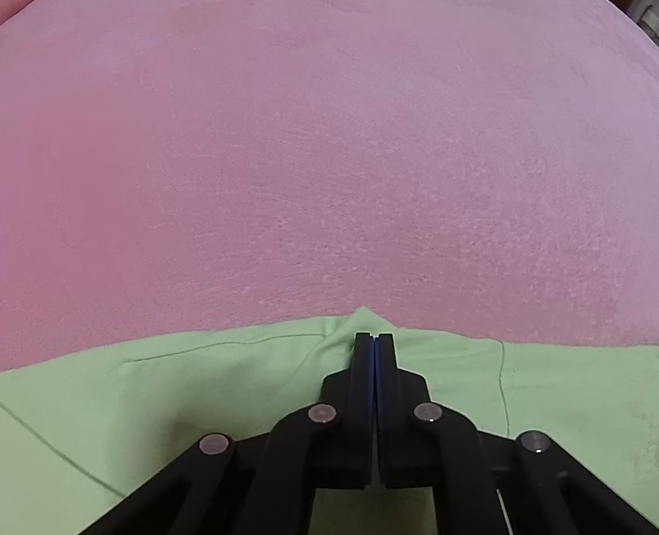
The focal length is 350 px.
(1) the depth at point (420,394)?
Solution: Estimated at 9.2 cm.
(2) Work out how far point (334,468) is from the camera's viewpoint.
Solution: 7.0 cm from the camera.
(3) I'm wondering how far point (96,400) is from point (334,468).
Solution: It's about 12.0 cm.
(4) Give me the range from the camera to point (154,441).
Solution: Its depth is about 12.0 cm.
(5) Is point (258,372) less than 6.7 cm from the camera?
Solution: no
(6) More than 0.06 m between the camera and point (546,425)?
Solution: yes
